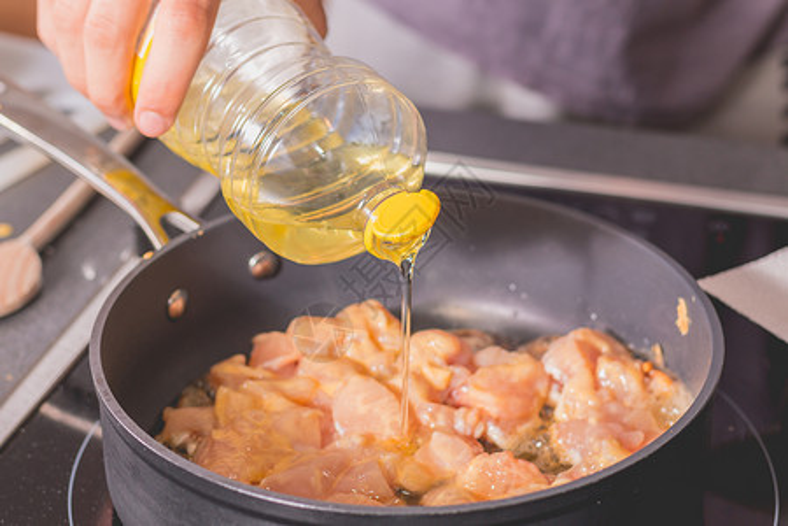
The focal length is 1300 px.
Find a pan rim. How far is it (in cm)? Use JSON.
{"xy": [358, 511], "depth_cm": 44.8}
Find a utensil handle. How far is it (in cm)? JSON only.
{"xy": [74, 197], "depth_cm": 74.5}
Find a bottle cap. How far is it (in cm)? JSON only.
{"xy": [401, 225], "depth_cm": 52.7}
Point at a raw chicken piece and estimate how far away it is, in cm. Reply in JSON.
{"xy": [333, 477], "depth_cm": 54.7}
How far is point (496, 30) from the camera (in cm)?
85.0
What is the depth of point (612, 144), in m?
0.808
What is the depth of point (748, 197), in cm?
73.8
